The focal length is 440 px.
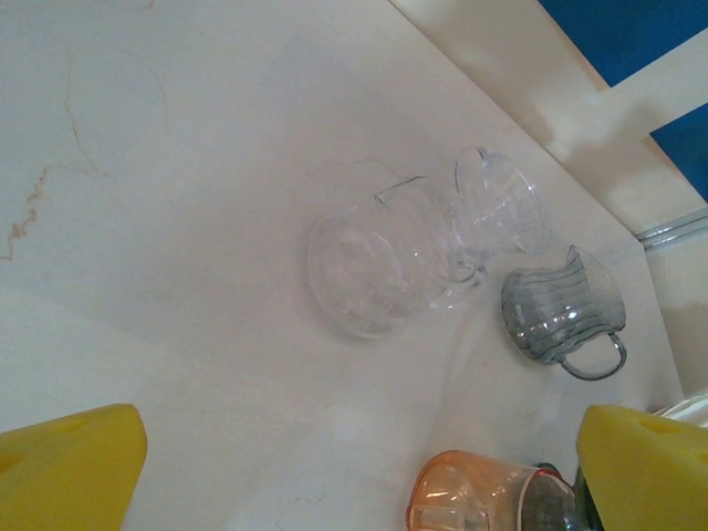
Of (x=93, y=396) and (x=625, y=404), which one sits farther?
(x=625, y=404)

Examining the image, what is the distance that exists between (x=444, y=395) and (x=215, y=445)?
7.91 inches

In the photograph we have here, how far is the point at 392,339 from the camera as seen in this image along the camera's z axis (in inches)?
14.03

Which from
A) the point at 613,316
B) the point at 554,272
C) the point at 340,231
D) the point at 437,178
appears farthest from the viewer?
the point at 437,178

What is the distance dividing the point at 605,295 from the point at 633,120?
0.431 m

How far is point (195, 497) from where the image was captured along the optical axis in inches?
8.90

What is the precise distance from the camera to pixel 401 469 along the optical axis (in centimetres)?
31.4

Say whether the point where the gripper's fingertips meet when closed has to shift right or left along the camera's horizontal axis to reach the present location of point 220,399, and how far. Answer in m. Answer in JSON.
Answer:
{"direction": "left", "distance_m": 0.079}

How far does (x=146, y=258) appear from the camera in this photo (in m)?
0.256

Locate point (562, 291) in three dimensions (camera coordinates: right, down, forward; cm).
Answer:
(20.6, 2.6, 42.9)

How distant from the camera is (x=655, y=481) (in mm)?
71

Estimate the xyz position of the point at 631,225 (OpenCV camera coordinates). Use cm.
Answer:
(57.7, -8.3, 90.0)

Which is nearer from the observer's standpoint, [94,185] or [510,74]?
[94,185]

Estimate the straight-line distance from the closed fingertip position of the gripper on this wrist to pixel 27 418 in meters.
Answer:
0.185

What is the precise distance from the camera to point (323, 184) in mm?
371

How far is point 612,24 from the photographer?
0.583m

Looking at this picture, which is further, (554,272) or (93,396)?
(554,272)

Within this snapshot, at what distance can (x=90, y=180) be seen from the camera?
0.825ft

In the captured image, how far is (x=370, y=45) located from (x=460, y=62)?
0.208 metres

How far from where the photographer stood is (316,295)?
0.323 metres

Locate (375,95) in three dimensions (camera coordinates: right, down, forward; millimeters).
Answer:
(23, -183, 470)

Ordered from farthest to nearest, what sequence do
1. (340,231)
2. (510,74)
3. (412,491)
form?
(510,74)
(340,231)
(412,491)

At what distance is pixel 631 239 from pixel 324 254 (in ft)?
2.559

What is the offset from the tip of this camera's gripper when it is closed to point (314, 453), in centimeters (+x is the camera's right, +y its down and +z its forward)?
(-2.7, 8.5, 18.3)

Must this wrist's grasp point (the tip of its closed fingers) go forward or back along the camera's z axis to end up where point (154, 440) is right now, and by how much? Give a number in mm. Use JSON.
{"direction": "forward", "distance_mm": 130}

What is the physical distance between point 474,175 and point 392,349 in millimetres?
284

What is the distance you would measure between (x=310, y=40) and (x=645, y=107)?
0.559 metres
